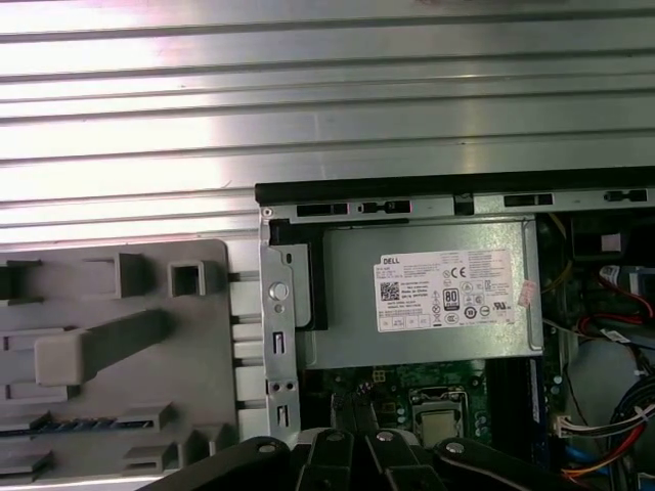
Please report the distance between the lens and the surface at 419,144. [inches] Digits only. 15.3
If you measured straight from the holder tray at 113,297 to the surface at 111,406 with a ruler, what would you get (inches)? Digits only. 4.4
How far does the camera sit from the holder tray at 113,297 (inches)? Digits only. 13.1
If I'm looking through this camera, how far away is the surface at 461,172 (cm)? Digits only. 38.8
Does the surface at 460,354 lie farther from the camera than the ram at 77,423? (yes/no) No.
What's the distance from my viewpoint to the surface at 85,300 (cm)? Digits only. 37.0
